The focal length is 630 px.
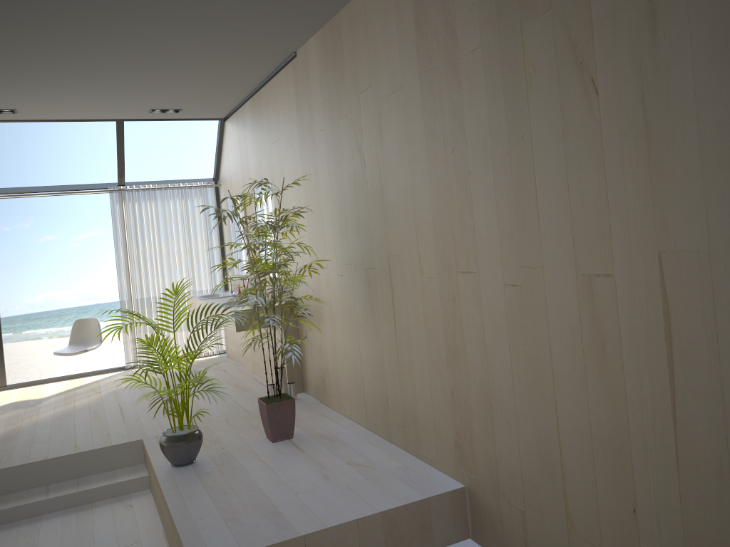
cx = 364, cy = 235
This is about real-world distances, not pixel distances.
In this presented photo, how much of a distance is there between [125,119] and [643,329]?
5.97m

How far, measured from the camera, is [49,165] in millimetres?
16230

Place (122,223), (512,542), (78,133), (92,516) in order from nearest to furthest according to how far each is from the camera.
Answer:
(512,542)
(92,516)
(122,223)
(78,133)

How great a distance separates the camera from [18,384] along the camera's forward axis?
22.3 feet

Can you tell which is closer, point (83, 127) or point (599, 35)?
point (599, 35)

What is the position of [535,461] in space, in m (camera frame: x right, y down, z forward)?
(0.72, 0.95, 2.66)

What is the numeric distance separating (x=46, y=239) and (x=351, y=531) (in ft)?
51.0

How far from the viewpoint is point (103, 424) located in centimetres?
497

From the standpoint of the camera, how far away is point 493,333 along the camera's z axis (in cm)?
285

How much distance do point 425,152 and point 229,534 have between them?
6.74ft

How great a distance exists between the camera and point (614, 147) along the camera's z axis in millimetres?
2138

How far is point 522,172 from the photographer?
258cm

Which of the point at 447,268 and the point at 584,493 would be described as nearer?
the point at 584,493

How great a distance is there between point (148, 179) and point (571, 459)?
16.2 meters

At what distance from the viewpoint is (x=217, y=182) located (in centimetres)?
774

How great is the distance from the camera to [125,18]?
384cm

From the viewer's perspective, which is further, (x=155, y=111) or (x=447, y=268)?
(x=155, y=111)

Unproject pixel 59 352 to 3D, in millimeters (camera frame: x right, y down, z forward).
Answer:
(-3123, 1192, 6451)

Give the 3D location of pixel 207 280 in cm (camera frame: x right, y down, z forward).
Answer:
(-189, 53, 754)

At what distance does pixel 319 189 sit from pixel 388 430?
70.2 inches

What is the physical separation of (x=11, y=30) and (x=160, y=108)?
2489 mm

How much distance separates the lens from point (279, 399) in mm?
4177

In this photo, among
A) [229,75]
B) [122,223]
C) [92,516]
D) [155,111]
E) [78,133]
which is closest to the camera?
[92,516]
